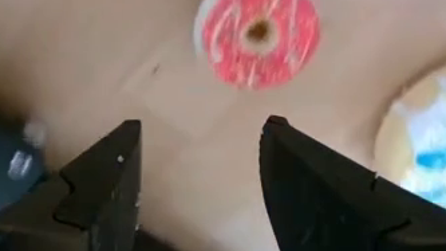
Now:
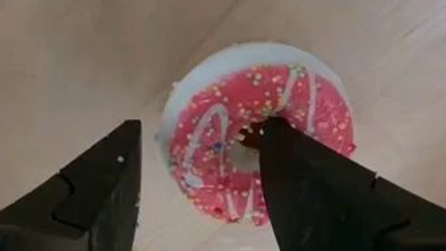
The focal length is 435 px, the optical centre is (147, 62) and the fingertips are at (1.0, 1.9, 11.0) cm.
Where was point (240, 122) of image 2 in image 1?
[247, 17]
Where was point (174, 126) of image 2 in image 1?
[206, 18]
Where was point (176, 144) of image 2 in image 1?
[206, 29]
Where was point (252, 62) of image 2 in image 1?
out of view
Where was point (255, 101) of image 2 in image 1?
[257, 3]
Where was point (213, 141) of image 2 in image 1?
[230, 29]
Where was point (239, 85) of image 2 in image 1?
out of view
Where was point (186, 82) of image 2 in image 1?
out of view
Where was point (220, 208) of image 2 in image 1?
[233, 76]
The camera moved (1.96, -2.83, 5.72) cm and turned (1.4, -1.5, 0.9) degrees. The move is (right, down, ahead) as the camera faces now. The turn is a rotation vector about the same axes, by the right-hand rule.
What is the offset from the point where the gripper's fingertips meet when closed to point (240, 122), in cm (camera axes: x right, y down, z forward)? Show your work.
Match in image 1: (247, 17)
Lens distortion: small
Corrected for the turn = (247, 17) rotated by (-1.4, 1.5, -0.9) degrees = (258, 26)
Disparity in y = 26 - 122 = -96 px
Pixels from centre = 26 - 62 = -36 px
Depth = (focal length * move down - pixels from centre * move ahead) / disparity = (435 * (-2.83) - (-36) * 5.72) / (-96) = (-1231.05 - (-205.92)) / (-96) = -1025.13 / (-96) = 10.7 cm
Right of the camera = (x - centre x) * depth / focal length = (240 - 147) * 10.7 / 435 = 2.3 cm
Down from the camera = (y - centre y) * depth / focal length = (122 - 62) * 10.7 / 435 = 1.5 cm
From the fingertips = (right, down, depth) - fingertips = (2.3, 1.5, 10.7) - (1.0, 1.9, 11.0) = (1.3, -0.4, -0.3) cm
If I closed now, would that point be between the fingertips? yes
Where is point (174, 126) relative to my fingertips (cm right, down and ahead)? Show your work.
Match in image 1: (206, 18)
Lens distortion: small
Corrected for the turn = (206, 18) rotated by (-1.4, 1.5, -0.9) degrees = (217, 28)
Disparity in y = 28 - 126 = -98 px
Pixels from centre = 28 - 62 = -34 px
Depth = (focal length * move down - pixels from centre * move ahead) / disparity = (435 * (-2.83) - (-34) * 5.72) / (-98) = (-1231.05 - (-194.48)) / (-98) = -1036.57 / (-98) = 10.6 cm
Right of the camera = (x - centre x) * depth / focal length = (174 - 147) * 10.6 / 435 = 0.7 cm
Down from the camera = (y - centre y) * depth / focal length = (126 - 62) * 10.6 / 435 = 1.6 cm
From the fingertips = (right, down, depth) - fingertips = (0.7, 1.6, 10.6) - (1.0, 1.9, 11.0) = (-0.3, -0.3, -0.4) cm
If I closed now, would that point be between the fingertips? yes
